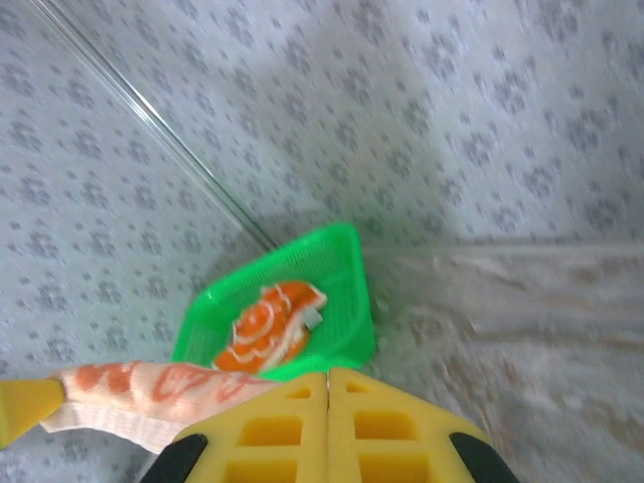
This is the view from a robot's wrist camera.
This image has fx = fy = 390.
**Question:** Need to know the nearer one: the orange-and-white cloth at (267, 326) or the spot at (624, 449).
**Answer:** the spot at (624, 449)

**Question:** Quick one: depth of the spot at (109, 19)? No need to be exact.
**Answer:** approximately 61 cm

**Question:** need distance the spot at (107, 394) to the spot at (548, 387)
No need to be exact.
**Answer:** approximately 42 cm

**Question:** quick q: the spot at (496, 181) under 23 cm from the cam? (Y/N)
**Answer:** N

